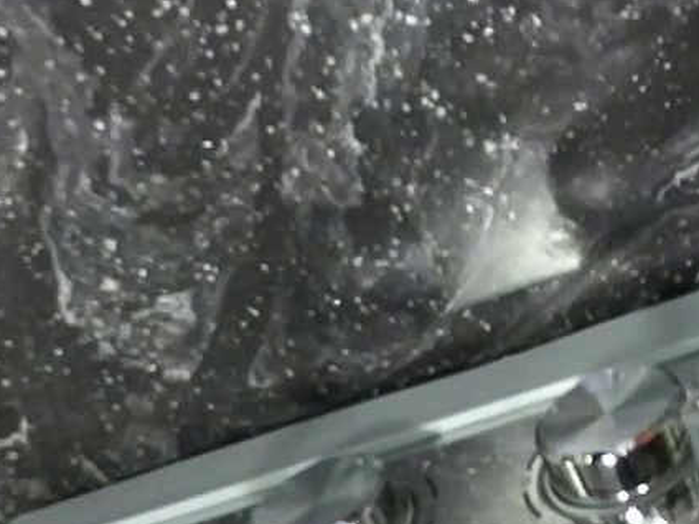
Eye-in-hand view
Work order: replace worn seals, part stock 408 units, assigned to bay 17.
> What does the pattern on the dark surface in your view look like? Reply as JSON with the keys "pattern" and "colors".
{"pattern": "marbled swirls with scattered speckles", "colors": ["black", "grey", "white"]}
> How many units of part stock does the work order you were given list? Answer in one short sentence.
The work order lists 408 units of part stock.
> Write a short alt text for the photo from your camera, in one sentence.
A tilted close-up of a dark, speckled marbled surface beside a metallic edge with shiny round knobs.
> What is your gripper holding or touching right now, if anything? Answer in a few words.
Nothing that can be seen.
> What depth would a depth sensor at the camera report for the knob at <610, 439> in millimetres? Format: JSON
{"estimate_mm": 186}
